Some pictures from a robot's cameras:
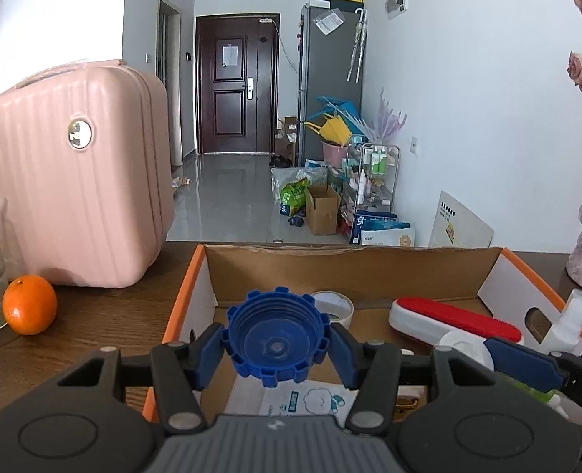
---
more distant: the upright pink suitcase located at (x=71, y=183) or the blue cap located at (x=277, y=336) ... The upright pink suitcase.
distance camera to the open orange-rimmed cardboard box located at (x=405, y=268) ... 11.9in.
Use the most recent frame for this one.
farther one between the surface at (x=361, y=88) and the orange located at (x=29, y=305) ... The surface at (x=361, y=88).
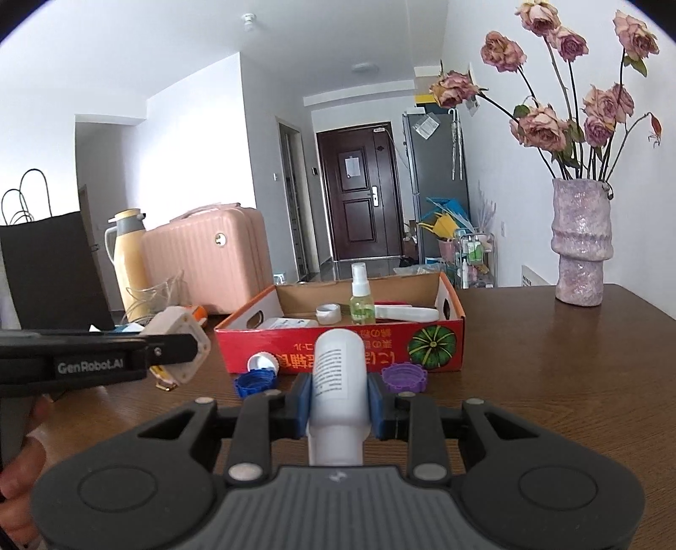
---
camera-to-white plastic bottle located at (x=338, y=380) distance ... 5.1in.
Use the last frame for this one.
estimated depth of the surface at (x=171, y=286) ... 25.8in.
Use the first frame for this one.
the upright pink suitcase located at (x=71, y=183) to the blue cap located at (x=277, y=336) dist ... 9.4in.
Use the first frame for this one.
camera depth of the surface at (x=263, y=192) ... 120.3in.
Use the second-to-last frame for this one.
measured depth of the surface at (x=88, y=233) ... 10.4in.
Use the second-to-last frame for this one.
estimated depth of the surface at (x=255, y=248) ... 11.0in.
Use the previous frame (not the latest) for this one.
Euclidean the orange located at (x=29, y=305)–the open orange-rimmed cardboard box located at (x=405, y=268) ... 14.8in.
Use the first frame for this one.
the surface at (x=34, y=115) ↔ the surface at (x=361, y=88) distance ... 113.0in.
